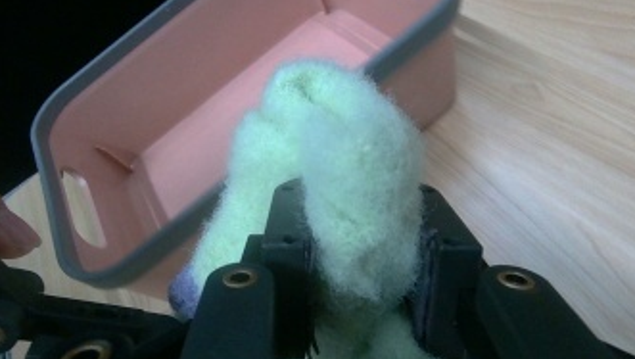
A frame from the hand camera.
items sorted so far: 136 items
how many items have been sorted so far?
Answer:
136 items
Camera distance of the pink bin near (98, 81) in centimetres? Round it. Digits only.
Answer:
33
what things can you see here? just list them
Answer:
fuzzy pale green item, pink bin with grey rim, black gripper jaws, wooden table, a fingertip
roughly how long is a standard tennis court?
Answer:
a standard tennis court is about 23.8 metres long.
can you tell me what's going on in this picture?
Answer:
a black gripper is holding a fuzzy pale green thing in front of a pink bin with a grey rim on a light wooden table.
